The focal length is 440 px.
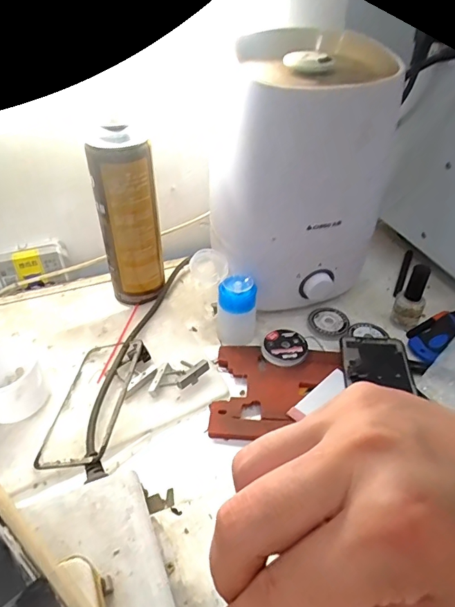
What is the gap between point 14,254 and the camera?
0.530 metres

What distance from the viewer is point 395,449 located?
13.7 cm

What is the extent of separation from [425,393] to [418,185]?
288 millimetres

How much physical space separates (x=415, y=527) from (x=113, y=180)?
395 mm

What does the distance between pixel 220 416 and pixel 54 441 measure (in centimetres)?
14.9

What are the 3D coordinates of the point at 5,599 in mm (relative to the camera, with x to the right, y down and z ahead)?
(-89, 119, 177)

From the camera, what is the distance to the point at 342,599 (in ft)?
0.405

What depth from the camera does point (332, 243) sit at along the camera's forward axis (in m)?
0.467

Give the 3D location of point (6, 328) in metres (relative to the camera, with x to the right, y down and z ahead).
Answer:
(-0.259, 0.029, 0.516)

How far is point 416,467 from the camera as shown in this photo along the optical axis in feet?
0.433

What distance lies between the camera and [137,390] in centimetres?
43.3

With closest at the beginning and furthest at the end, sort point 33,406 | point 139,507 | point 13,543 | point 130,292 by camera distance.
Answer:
point 13,543 < point 139,507 < point 33,406 < point 130,292

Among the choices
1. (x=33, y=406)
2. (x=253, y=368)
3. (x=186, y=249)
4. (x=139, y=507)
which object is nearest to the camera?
(x=139, y=507)

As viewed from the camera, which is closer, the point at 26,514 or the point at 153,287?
the point at 26,514

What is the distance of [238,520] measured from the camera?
0.455 ft

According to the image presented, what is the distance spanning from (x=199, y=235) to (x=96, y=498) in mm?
402

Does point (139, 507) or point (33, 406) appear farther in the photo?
point (33, 406)

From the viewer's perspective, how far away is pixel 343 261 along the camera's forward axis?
0.492m

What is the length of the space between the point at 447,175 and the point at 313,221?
0.207m

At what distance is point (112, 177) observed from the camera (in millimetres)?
428

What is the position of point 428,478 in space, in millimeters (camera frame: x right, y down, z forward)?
(59, 51, 129)

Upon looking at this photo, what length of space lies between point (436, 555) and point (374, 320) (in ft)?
1.433

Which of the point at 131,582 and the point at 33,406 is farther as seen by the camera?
the point at 33,406
